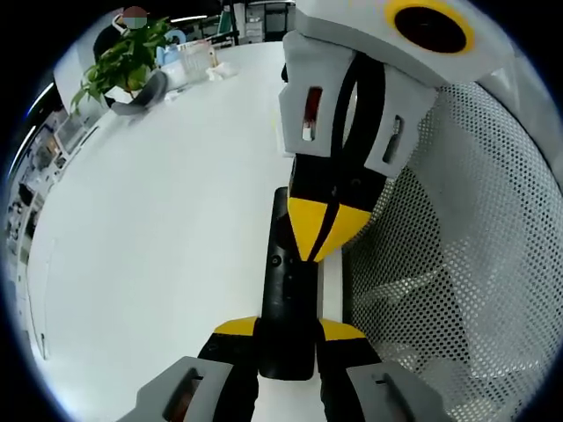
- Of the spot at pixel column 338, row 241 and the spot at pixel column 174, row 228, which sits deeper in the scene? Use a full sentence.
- Of the two, the spot at pixel column 338, row 241 and the spot at pixel column 174, row 228, the farther is the spot at pixel column 174, row 228.
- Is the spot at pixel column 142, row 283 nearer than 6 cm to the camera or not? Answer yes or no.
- No
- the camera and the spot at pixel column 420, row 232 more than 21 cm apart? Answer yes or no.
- No
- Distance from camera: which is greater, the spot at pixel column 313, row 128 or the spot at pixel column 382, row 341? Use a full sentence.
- Of the spot at pixel column 313, row 128 and the spot at pixel column 382, row 341, the more remote from the camera is the spot at pixel column 382, row 341.
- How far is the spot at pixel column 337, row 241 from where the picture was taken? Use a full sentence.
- Looking through the camera, the spot at pixel column 337, row 241 is about 10.5 cm away.
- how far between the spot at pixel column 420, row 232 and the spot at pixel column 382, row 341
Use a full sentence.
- A string stretched from the spot at pixel column 420, row 232 to the spot at pixel column 382, row 341 would measure 10.2 cm.
